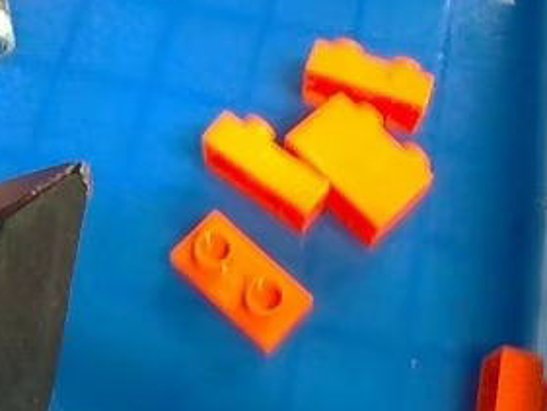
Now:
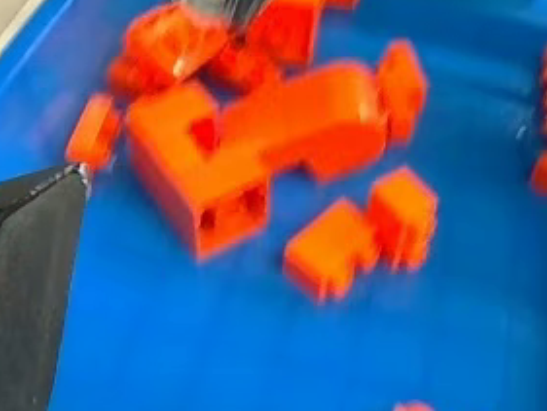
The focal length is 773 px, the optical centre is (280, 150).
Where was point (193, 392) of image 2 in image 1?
[70, 40]
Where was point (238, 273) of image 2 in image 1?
out of view
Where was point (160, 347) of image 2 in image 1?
out of view
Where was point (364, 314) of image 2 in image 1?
out of view
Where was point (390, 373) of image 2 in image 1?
[312, 9]
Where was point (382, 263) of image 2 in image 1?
out of view
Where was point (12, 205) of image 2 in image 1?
on the gripper
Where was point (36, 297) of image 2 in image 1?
on the gripper
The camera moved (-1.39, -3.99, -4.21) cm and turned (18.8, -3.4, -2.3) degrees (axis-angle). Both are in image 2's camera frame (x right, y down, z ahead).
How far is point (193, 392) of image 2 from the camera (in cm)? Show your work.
Match in image 1: (70, 40)
Lens distortion: small
Corrected for the turn = (70, 40) rotated by (-18.8, 3.4, 2.3) degrees = (117, 288)
Shift in y = 288 - 392 = -104 px
Pixels from centre = 288 - 150 = 138 px
Depth = (focal length × move down - pixels from centre × move ahead) / shift = (773 × (-3.99) - 138 × (-4.21)) / (-104) = (-3084.27 - (-580.98)) / (-104) = -2503.29 / (-104) = 24.1 cm
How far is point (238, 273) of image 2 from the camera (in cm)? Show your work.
Match in image 1: out of view, so can't triangulate
Estimated depth ≈ 26.4 cm
